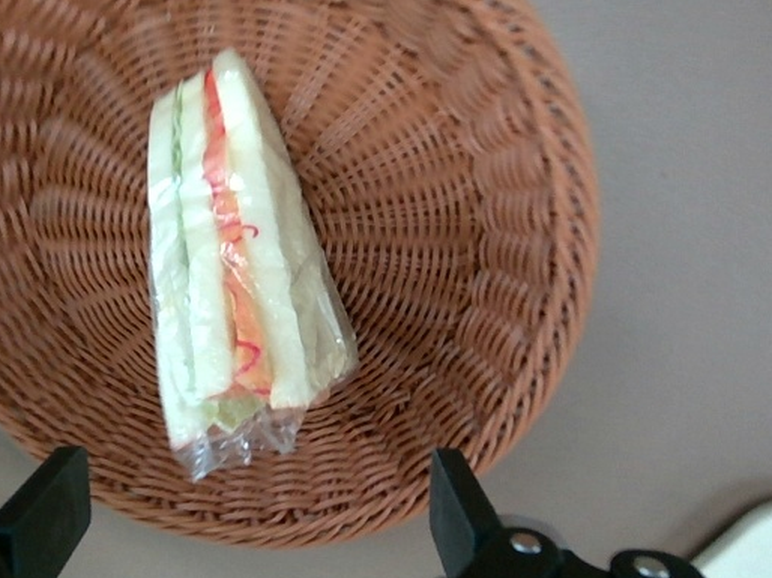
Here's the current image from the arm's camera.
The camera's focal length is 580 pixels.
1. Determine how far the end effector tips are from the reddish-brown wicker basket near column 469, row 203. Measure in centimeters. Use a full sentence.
The Euclidean distance from the gripper fingertips to the reddish-brown wicker basket near column 469, row 203 is 15.5cm.
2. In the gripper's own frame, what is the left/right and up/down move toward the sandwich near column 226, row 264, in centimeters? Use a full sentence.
Aligning the claw with the sandwich near column 226, row 264 in gripper coordinates takes 1.5cm to the left and 4.8cm up.
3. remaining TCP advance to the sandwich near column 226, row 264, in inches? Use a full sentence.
The forward distance from the fingertips along the tool axis to the sandwich near column 226, row 264 is 1.6in.
